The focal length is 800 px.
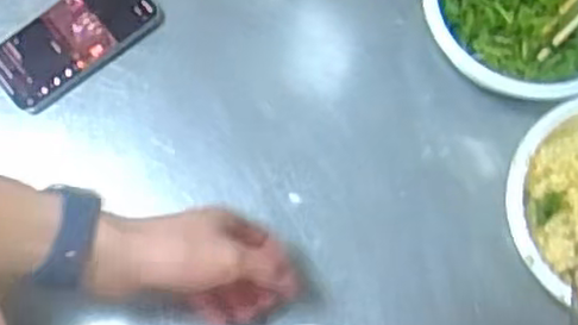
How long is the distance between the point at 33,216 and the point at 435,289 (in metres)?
0.33

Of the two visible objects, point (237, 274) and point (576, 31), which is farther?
point (576, 31)

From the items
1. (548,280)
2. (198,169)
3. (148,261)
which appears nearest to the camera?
(148,261)

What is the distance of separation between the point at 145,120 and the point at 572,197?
338mm

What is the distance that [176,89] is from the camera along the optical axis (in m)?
0.66

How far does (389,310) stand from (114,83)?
0.29 m

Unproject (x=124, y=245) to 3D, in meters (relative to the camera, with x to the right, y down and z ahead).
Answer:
(-0.095, 0.048, 0.459)

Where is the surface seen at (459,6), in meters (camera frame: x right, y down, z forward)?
(0.139, -0.127, 0.663)

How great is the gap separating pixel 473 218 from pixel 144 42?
304 mm

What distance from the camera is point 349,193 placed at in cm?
64.2

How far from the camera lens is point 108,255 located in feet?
1.50

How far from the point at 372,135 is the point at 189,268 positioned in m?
0.24

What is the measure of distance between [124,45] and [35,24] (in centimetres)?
8.1

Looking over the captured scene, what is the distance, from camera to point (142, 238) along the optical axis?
46.1 centimetres

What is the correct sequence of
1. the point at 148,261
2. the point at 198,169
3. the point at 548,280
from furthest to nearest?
the point at 198,169, the point at 548,280, the point at 148,261

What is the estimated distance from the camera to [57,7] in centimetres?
67.4

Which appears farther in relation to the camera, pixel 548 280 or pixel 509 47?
pixel 509 47

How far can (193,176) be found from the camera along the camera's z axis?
645mm

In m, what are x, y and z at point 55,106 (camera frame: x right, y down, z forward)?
(-0.193, -0.046, 0.649)

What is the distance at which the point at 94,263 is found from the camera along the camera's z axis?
45.6cm

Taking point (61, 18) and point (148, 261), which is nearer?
point (148, 261)

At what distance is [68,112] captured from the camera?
650 mm

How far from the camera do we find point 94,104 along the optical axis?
65.3cm
